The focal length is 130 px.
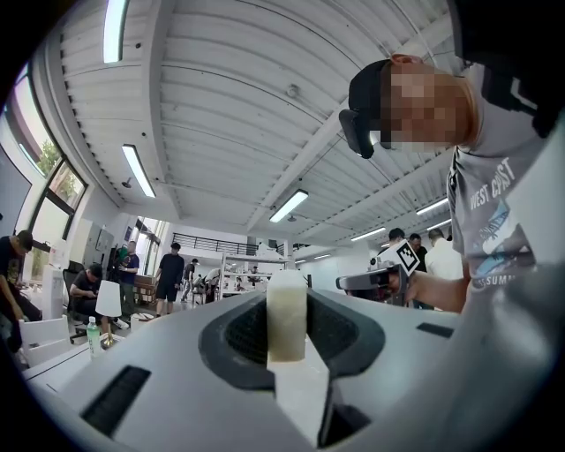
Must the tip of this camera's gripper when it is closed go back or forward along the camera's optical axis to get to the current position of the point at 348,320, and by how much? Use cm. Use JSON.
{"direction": "back", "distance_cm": 4.4}

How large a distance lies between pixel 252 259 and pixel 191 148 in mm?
2750

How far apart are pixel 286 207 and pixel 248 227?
192.2 cm

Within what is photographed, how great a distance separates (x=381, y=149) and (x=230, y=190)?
266.9cm

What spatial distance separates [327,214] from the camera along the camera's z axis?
345.4 centimetres

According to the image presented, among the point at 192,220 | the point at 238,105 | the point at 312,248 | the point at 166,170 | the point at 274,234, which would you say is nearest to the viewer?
the point at 238,105

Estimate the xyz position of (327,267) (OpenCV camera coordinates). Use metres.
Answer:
(2.214, 2.276, 6.678)

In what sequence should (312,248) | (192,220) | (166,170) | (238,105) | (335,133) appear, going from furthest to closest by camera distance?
(312,248) > (192,220) > (166,170) > (335,133) > (238,105)

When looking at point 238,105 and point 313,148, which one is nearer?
point 238,105

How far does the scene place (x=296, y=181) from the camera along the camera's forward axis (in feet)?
7.494

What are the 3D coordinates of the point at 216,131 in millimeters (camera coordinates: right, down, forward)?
(-840, -1145, 1345)

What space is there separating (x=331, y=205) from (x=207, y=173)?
8.693 ft

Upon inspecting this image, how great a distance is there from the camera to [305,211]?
3311mm

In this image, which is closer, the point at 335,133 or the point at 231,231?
the point at 335,133

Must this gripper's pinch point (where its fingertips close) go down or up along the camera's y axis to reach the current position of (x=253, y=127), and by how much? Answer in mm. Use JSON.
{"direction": "up", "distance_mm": 1208}

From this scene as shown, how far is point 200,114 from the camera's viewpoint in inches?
43.30

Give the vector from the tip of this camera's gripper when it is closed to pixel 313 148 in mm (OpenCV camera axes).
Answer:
(348, -995, 1392)

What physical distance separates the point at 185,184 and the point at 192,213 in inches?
50.64

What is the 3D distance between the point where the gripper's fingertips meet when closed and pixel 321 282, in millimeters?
7542

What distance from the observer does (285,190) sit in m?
2.498

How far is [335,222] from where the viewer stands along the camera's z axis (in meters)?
3.632

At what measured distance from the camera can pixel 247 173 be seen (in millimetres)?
2070

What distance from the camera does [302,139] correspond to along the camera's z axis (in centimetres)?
152.9

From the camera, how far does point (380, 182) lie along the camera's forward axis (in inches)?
87.91

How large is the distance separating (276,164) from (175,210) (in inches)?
102.51

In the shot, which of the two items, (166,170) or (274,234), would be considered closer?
(166,170)

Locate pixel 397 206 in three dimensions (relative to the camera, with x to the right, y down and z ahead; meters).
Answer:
(3.080, -0.512, 3.002)
